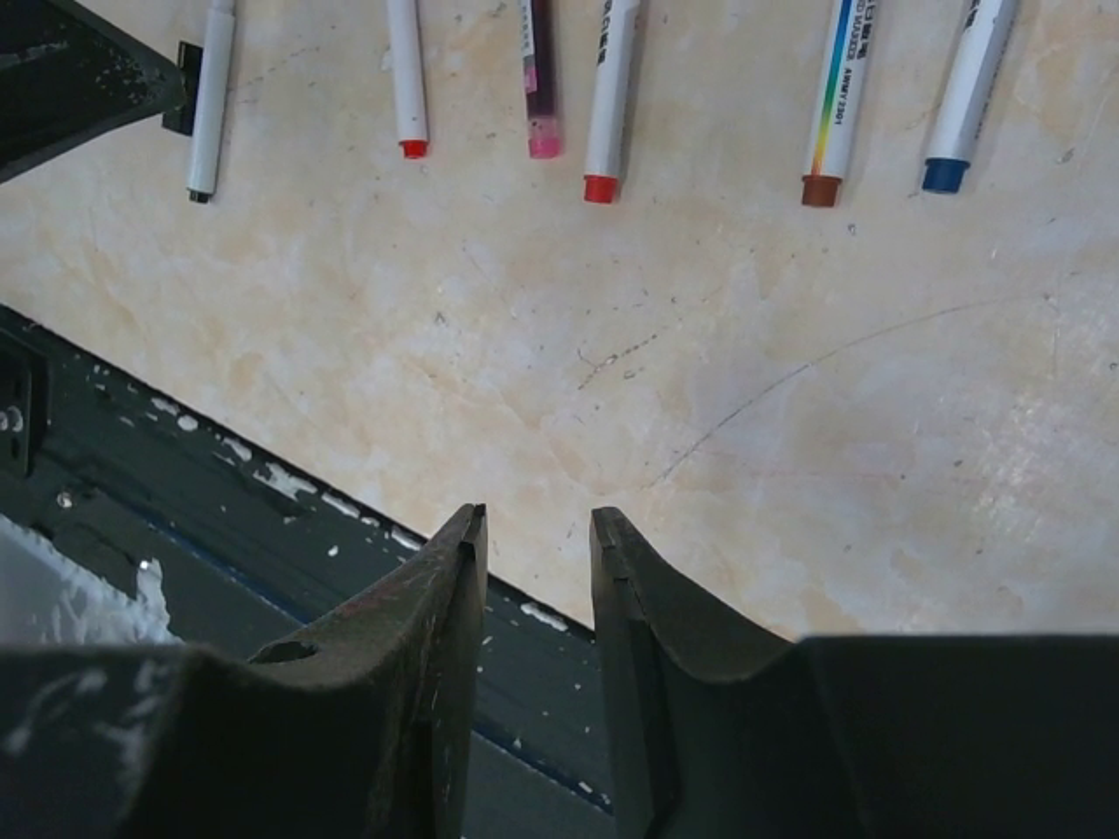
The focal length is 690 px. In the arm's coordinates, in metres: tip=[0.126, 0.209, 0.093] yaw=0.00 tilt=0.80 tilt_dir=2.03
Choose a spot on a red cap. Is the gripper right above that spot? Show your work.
Red cap: at (600, 191)
Spot straight below the gripper: (653, 446)
Offset right in the picture ≈ -0.015 m
Offset up in the picture ≈ 0.080 m
Picture right, in the arm's axes = (cos(yaw), sin(yaw)) = (cos(0.00), sin(0.00)) = (1.000, 0.000)
Picture up, in the arm's axes = (-sin(yaw), cos(yaw)) = (0.000, 1.000)
Move = offset right * picture right + offset up * picture up = -0.015 * (1.000, 0.000) + 0.080 * (0.000, 1.000) = (-0.015, 0.080) m
New position = tip + move = (0.126, 0.209) + (-0.015, 0.080) = (0.111, 0.289) m
Length of the move = sqrt((-0.015)^2 + 0.080^2) = 0.081 m
Lined up (within 0.02 m)? 0.081 >= 0.02, so no
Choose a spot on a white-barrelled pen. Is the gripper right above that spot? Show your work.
White-barrelled pen: at (207, 123)
Spot straight below the gripper: (653, 446)
Offset right in the picture ≈ -0.185 m
Offset up in the picture ≈ 0.117 m
Picture right, in the arm's axes = (cos(yaw), sin(yaw)) = (cos(0.00), sin(0.00)) = (1.000, 0.000)
Picture up, in the arm's axes = (-sin(yaw), cos(yaw)) = (0.000, 1.000)
Move = offset right * picture right + offset up * picture up = -0.185 * (1.000, 0.000) + 0.117 * (0.000, 1.000) = (-0.185, 0.117) m
New position = tip + move = (0.126, 0.209) + (-0.185, 0.117) = (-0.059, 0.326) m
Length of the move = sqrt((-0.185)^2 + 0.117^2) = 0.219 m
Lined up (within 0.02 m)? 0.219 >= 0.02, so no
